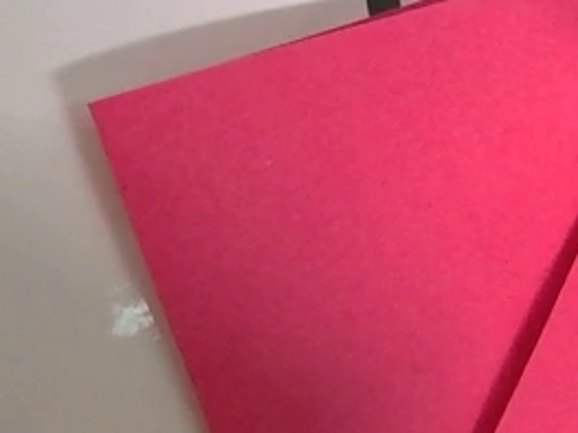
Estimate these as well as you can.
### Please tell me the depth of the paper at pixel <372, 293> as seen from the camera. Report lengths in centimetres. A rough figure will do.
9

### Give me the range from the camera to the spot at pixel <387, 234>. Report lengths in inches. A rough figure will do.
4

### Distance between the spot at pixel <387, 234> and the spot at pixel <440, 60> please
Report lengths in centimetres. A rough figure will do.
2

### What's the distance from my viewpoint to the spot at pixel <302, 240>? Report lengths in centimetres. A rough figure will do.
9

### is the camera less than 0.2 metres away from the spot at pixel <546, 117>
yep

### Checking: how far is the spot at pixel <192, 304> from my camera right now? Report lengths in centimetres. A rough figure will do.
8

